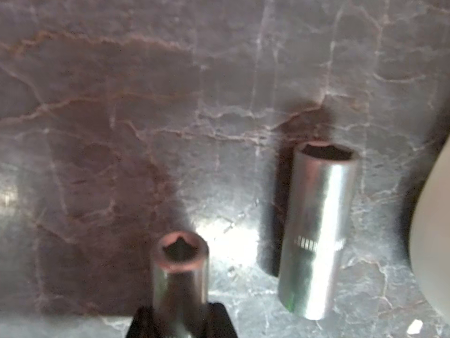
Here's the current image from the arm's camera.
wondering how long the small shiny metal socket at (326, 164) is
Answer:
0.049 m end to end.
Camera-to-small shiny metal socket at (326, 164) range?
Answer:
Roughly 0.081 m from the viewpoint.
